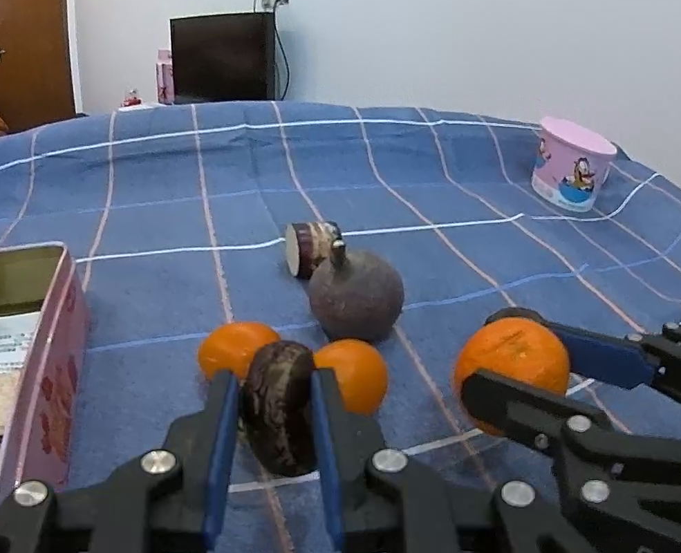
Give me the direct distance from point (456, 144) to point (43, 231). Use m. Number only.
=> 0.439
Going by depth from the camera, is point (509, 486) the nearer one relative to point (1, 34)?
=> Yes.
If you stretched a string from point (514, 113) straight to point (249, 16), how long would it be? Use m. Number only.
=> 1.065
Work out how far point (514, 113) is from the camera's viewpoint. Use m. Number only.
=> 1.100
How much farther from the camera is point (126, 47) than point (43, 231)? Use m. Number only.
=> 2.177
